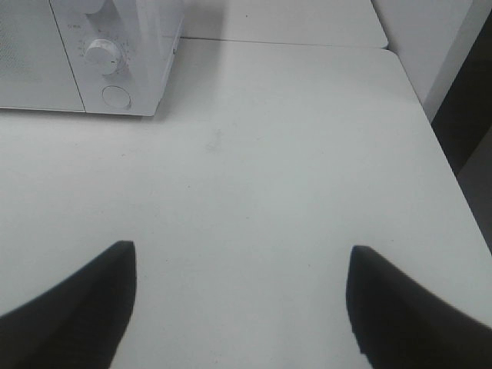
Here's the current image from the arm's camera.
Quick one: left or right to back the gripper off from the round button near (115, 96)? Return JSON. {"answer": "right"}
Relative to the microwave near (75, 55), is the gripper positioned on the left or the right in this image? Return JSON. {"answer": "right"}
